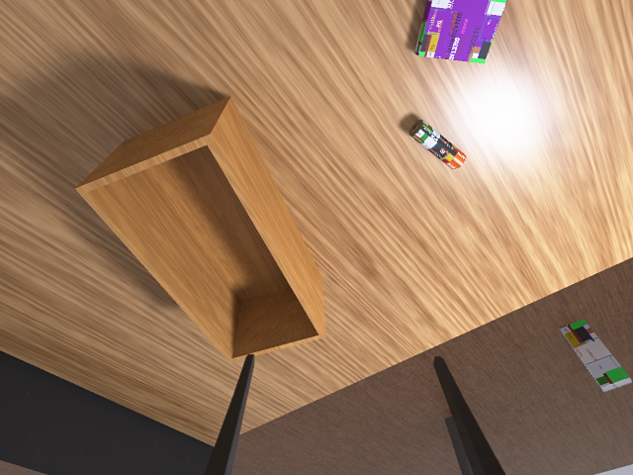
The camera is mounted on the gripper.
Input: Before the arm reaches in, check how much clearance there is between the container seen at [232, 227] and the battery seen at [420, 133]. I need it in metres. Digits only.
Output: 0.165
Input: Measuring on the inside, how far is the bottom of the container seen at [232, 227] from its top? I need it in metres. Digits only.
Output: 0.101
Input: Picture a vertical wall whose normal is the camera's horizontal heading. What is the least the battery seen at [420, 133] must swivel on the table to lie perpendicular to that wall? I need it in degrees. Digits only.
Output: 51
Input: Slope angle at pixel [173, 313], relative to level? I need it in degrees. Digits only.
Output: 0
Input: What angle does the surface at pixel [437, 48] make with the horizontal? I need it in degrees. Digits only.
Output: 0
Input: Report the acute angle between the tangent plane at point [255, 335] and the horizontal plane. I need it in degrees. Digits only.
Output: 90
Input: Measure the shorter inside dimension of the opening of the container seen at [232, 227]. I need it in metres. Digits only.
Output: 0.120
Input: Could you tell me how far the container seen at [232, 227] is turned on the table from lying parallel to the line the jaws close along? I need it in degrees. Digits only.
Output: 69
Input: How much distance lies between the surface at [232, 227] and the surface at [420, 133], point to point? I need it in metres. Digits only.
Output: 0.254
